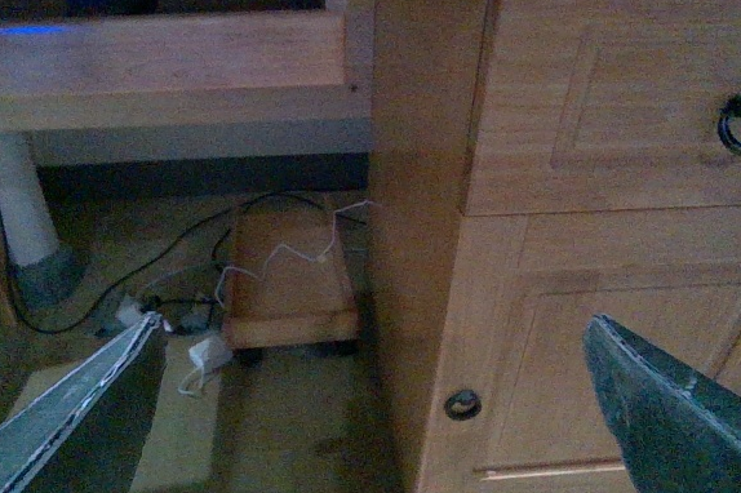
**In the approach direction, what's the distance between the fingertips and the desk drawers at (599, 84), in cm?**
29.7 cm

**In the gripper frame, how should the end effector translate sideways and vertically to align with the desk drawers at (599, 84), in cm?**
right by 18.9 cm, down by 3.3 cm

